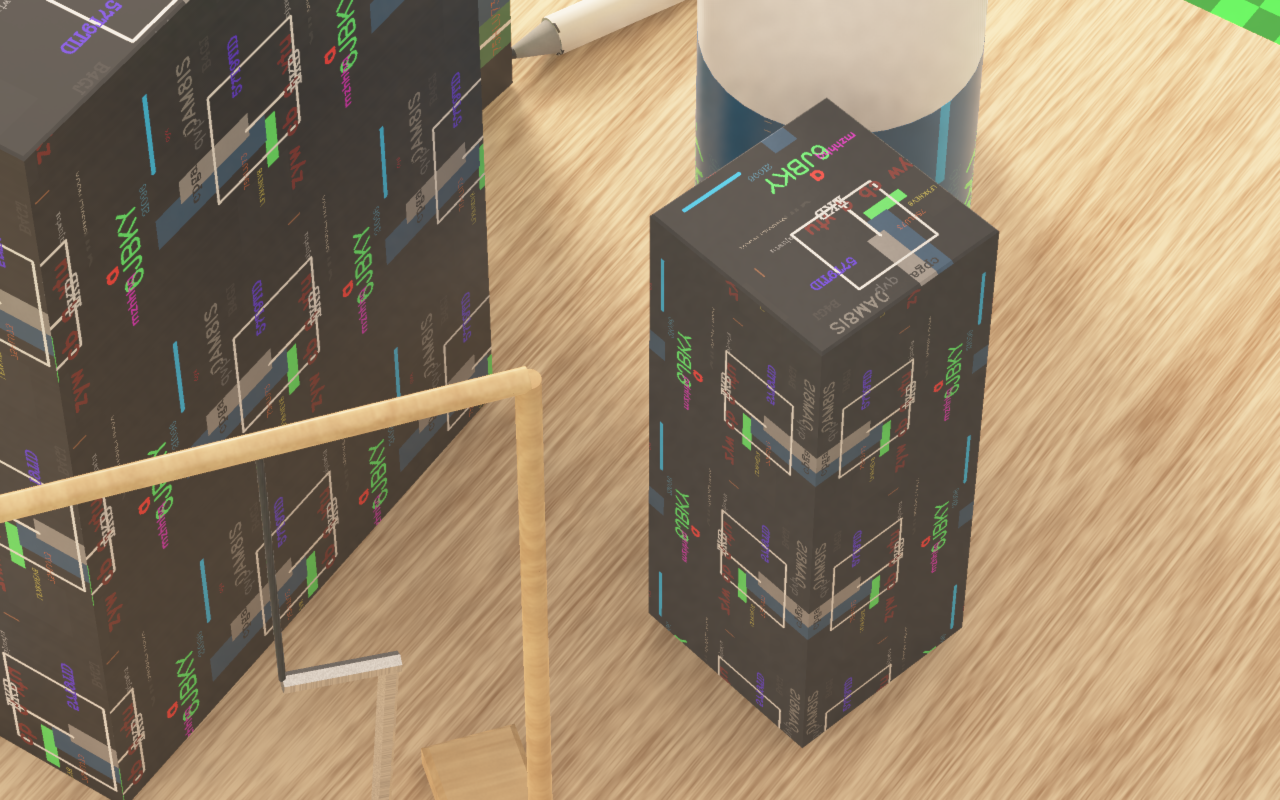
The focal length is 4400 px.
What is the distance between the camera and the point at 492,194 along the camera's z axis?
151.3 cm

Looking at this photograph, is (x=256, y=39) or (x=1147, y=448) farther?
(x=1147, y=448)

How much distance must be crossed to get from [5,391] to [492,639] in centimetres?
23.2

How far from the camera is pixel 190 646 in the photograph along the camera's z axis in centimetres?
133.8

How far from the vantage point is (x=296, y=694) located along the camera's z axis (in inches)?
54.19

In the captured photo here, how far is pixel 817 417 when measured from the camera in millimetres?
1240

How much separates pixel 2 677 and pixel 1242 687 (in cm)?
38.5

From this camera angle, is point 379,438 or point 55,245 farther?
point 379,438

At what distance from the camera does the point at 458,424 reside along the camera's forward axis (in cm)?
144.0

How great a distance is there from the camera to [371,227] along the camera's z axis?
1.32 meters

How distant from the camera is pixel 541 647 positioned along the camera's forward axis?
118.7cm

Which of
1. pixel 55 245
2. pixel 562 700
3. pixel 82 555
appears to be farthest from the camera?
pixel 562 700

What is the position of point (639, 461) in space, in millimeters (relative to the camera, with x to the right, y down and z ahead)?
(0, 20, 1437)

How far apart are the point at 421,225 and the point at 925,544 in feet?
0.60

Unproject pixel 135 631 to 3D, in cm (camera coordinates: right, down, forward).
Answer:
(-14.9, 6.8, 130.0)

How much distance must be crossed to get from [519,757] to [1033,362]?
239 millimetres

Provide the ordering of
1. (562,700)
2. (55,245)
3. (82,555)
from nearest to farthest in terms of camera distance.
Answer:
(55,245)
(82,555)
(562,700)

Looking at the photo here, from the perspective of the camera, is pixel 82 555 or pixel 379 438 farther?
pixel 379 438

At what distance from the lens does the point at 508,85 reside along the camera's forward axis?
1544 mm

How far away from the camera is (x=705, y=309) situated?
4.124 ft

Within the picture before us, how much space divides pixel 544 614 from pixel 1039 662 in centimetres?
25.8

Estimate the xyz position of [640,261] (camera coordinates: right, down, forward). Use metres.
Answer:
(0.000, -0.047, 1.493)

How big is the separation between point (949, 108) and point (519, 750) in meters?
0.24
